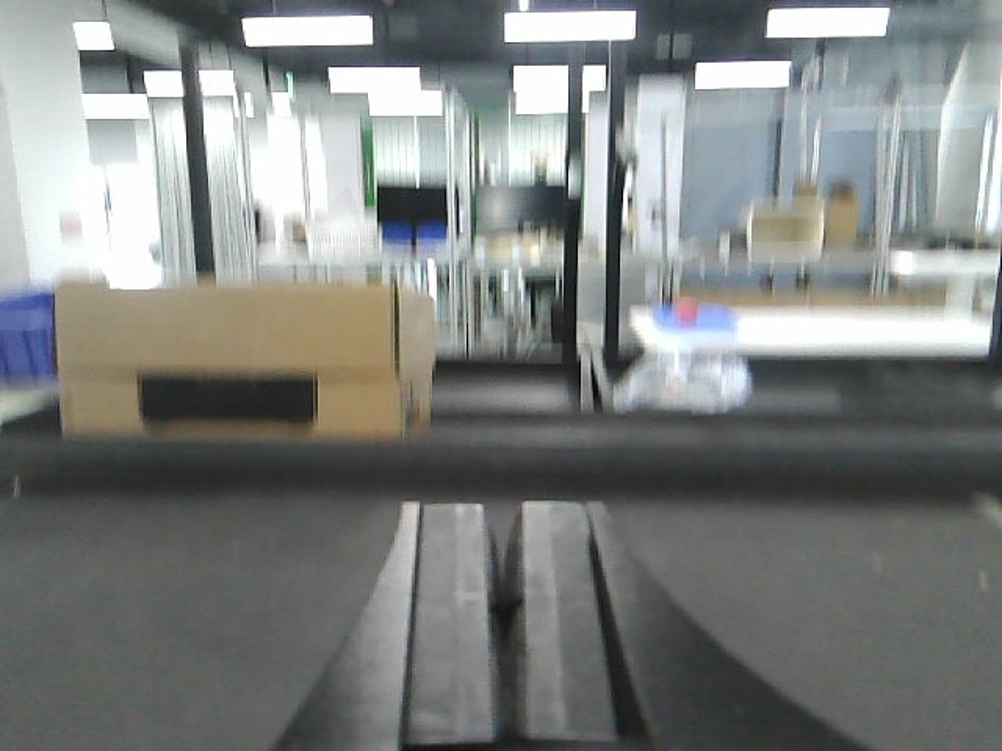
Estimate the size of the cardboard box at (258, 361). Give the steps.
Physical size: about 50.6 cm
Edge pixels: (58, 361), (432, 361)
Size in pixels = 432 - 58 = 374 px
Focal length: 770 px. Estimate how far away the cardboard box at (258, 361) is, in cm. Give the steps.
Depth = focal length * physical size / size in pixels = 770 * 50.6 / 374 = 104.2 cm
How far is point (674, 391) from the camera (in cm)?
168.6
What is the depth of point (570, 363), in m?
1.86
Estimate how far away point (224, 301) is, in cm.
102.5
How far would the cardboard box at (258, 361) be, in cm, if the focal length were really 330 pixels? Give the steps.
Depth = focal length * physical size / size in pixels = 330 * 50.6 / 374 = 44.6 cm
